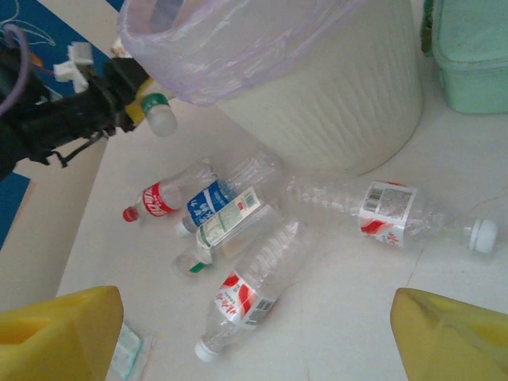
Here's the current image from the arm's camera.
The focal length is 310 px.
**What is the remaining forward travel for the fingers to reach the pale bag at (239, 48)?**
16.1 centimeters

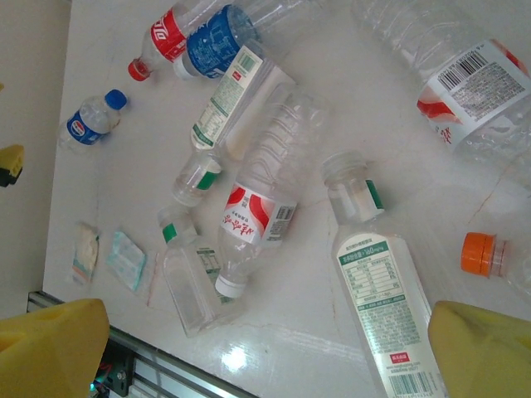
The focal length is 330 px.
**What is the remaining forward travel for the fingers to reach the green-and-white-labelled bottle at (386, 290)?**
11.2 centimeters

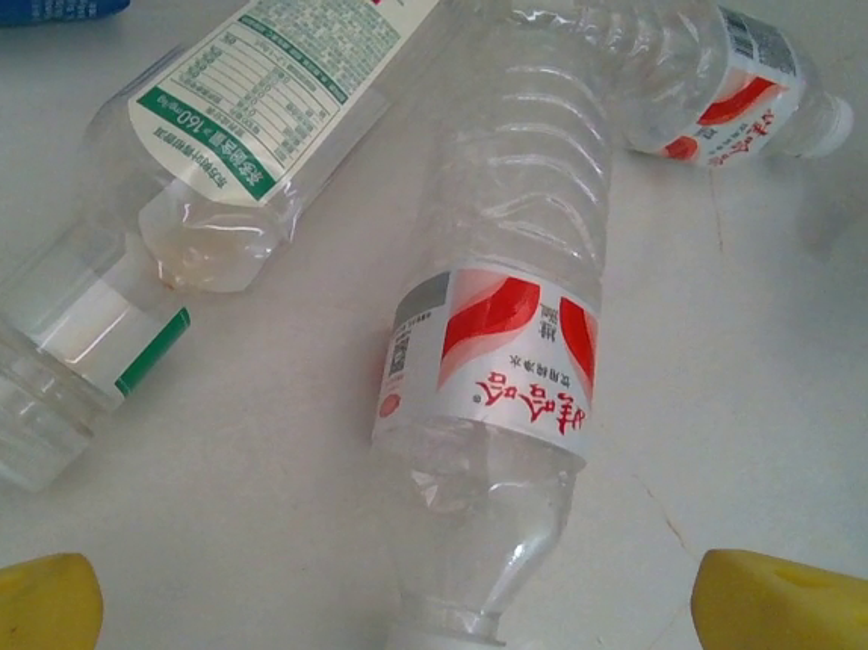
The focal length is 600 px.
**What is the remaining forward travel for the fingers to reach the green-labelled bottle at (203, 165)?**
8.4 centimeters

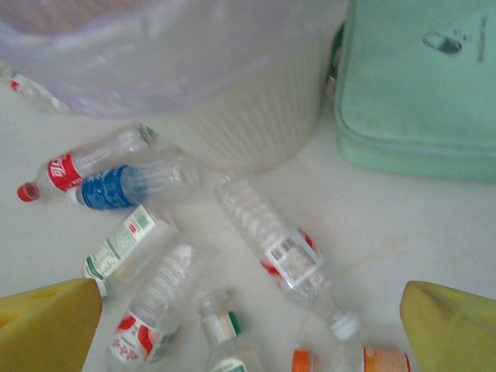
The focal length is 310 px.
**What is the remaining forward travel for the fingers to reach the mint-green case at (418, 85)?**
26.1 centimeters

